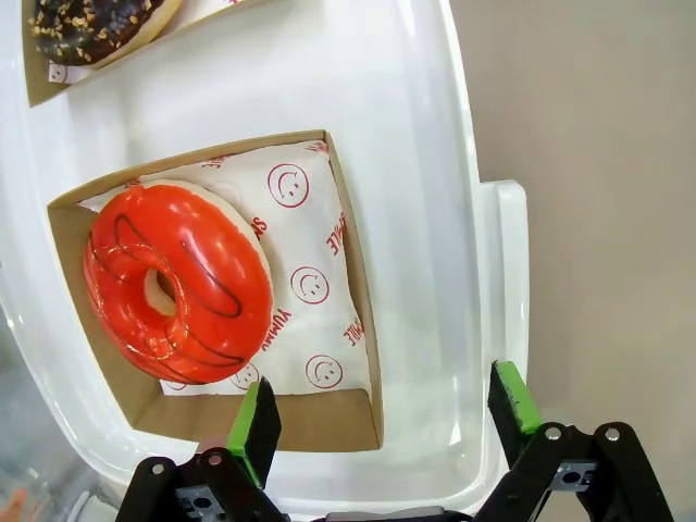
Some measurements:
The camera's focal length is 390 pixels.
The estimated depth of the spot at pixel column 378, row 424 from the camera is 16 cm.
The estimated depth of the spot at pixel column 90, row 343 from the camera is 16 cm.
The estimated depth of the spot at pixel column 133, row 465 from the camera is 23 cm.
The estimated depth of the spot at pixel column 526, row 461 from the camera is 8 cm.
The estimated depth of the spot at pixel column 395, row 319 from the camera is 17 cm.
The estimated depth of the spot at pixel column 545, row 35 from the camera is 12 cm.
From the viewpoint of this photo, the spot at pixel column 659, row 356 is 16 cm away.
Measured point to point, the spot at pixel column 545, row 35 and the spot at pixel column 659, row 356 are 17 cm apart.
